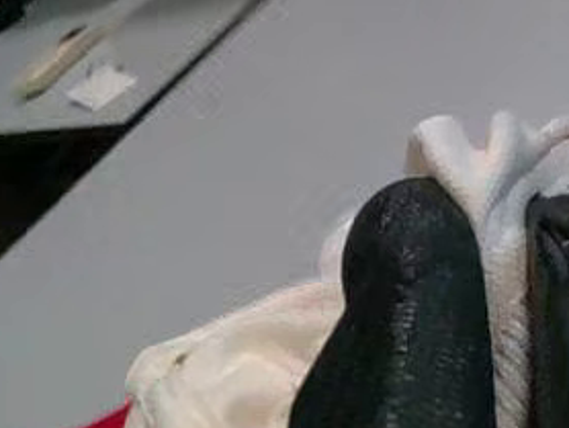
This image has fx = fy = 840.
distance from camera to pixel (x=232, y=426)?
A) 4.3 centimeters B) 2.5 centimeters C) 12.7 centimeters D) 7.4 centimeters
C) 12.7 centimeters
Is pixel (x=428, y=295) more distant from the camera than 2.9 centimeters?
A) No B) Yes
B) Yes
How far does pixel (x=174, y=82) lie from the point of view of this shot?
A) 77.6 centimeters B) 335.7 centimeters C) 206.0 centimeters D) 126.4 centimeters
A) 77.6 centimeters
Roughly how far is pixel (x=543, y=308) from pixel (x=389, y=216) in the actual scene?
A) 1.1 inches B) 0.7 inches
B) 0.7 inches
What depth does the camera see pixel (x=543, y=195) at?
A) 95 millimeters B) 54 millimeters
A) 95 millimeters
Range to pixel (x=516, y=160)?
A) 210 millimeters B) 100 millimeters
B) 100 millimeters
